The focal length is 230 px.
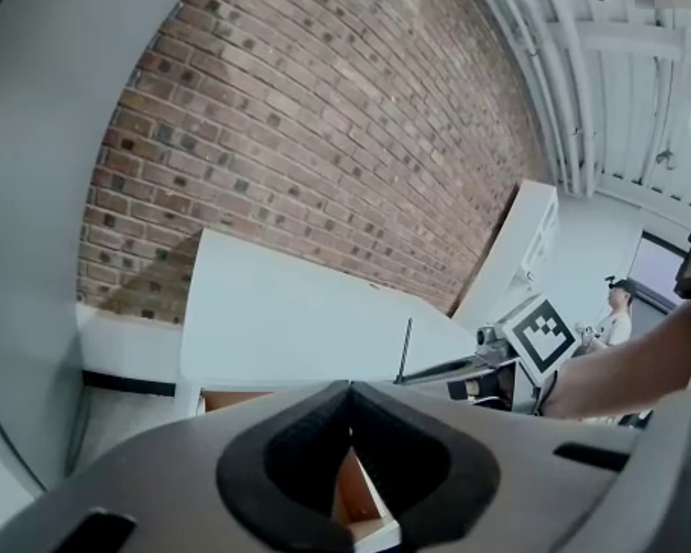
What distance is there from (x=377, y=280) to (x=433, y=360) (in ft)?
2.11

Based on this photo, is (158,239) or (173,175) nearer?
(173,175)

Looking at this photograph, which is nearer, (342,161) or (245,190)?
(245,190)

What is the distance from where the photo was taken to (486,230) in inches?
62.41

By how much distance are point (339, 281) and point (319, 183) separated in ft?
1.27

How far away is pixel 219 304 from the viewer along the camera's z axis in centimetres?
37.2

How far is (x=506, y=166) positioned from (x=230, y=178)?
5.931ft

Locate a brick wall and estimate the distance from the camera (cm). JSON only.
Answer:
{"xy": [321, 140], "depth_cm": 74.4}

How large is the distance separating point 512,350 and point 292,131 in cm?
82.4

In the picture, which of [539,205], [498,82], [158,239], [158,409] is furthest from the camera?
[539,205]

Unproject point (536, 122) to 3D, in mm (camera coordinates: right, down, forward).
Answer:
(1680, -1358, 1412)

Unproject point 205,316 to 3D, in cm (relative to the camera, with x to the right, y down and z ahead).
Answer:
(-21.7, 6.3, 32.3)

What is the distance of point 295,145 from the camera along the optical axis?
28.01 inches

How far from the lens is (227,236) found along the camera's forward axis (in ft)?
2.38

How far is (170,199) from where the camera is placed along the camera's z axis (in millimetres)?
593

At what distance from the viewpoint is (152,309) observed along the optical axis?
0.69 metres

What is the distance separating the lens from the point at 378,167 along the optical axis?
0.91m

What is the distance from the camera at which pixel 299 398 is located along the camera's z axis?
0.08 meters
